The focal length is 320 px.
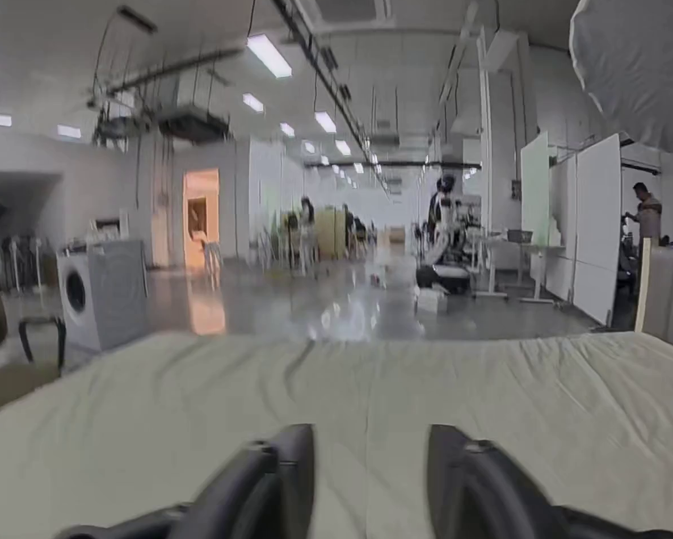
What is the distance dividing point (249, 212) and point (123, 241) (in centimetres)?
473.3

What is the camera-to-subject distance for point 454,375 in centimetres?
76.2

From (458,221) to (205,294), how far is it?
365.8 cm

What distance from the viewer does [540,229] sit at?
3438 mm

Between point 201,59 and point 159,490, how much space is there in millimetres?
5920

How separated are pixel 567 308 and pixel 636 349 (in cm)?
284.3

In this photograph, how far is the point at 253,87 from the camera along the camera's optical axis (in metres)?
6.69

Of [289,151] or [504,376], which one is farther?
[289,151]

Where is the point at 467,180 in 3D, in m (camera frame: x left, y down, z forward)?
(-2.925, -2.044, 6.740)

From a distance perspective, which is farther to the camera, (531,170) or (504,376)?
(531,170)

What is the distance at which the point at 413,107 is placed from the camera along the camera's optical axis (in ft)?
23.25

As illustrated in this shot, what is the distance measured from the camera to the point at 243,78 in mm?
6420

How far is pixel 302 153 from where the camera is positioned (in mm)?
8052

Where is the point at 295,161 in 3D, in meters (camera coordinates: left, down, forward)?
(1.073, -2.768, 8.027)

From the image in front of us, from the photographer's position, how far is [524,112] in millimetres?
4997

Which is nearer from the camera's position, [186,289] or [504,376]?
[504,376]

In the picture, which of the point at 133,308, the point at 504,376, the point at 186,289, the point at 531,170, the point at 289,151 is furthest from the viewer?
the point at 289,151

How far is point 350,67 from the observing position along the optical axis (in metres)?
6.42

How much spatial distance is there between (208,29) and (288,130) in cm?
345.9

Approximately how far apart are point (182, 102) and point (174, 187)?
201.0 cm

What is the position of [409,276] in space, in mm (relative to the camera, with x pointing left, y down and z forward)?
(-1197, 108, 5223)

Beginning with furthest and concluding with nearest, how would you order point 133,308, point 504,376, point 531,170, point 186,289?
point 186,289, point 531,170, point 133,308, point 504,376

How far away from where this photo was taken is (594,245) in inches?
95.64
